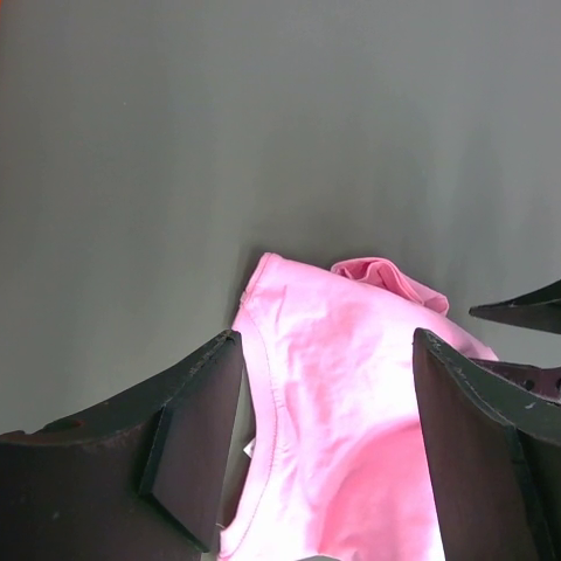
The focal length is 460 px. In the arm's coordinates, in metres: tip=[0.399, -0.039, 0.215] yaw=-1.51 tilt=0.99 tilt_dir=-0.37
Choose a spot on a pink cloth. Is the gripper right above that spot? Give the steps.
Pink cloth: at (338, 484)
Going straight down, the gripper lands at: (179, 307)
Gap right in the picture ≈ 0.127 m
Gap up in the picture ≈ -0.151 m
Picture right, in the arm's axes = (cos(yaw), sin(yaw)) = (cos(-1.51), sin(-1.51)) = (0.061, -0.998)
Picture up, in the arm's axes = (-sin(yaw), cos(yaw)) = (0.998, 0.061)
Move = gap right * picture right + gap up * picture up = 0.127 * (0.061, -0.998) + (-0.151) * (0.998, 0.061) = (-0.143, -0.136) m
Target = tip + move = (0.399, -0.039) + (-0.143, -0.136) = (0.256, -0.175) m
Length of the move = sqrt((-0.143)^2 + (-0.136)^2) = 0.197 m
Lined up (within 0.02 m)? 0.197 >= 0.02, so no
